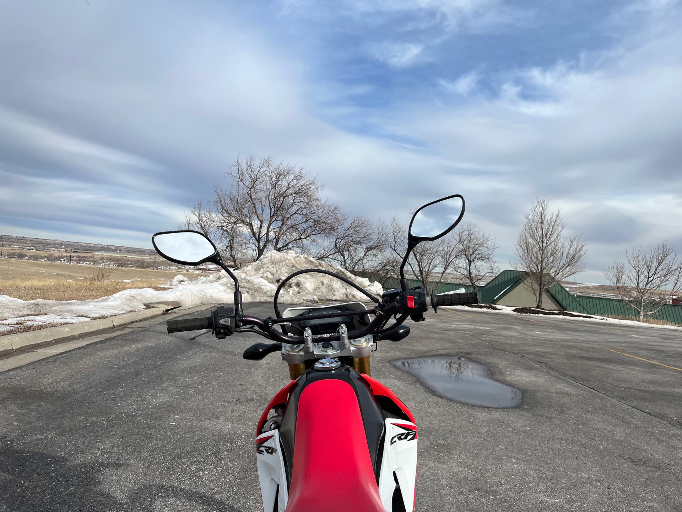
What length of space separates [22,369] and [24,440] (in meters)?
2.78

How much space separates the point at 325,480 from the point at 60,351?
302 inches

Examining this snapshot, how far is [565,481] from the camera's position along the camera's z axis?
131 inches

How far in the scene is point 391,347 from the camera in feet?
28.4

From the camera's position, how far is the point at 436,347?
8797 mm

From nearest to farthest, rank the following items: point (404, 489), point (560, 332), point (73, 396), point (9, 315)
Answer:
point (404, 489) < point (73, 396) < point (9, 315) < point (560, 332)

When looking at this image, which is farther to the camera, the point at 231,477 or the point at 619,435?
the point at 619,435

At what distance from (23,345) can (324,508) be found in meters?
8.24

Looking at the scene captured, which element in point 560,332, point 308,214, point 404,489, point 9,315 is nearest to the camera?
point 404,489

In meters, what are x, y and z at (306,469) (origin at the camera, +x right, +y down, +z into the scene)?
(-0.10, 0.64, 1.28)

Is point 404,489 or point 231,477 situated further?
point 231,477

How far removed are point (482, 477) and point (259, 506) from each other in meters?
1.73

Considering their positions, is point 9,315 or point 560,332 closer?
point 9,315

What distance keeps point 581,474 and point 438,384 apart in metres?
2.53

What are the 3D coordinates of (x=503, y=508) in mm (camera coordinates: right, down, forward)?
(1102, 1709, 2889)

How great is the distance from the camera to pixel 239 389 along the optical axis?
5.48 m

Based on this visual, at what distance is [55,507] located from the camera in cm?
276

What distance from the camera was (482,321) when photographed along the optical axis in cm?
1530

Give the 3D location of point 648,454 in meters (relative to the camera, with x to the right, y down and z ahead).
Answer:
(2.81, 1.82, 3.91)

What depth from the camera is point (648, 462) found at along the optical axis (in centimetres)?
374

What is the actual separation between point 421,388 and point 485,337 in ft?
18.2

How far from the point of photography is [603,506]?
118 inches

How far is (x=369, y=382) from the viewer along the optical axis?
1793mm
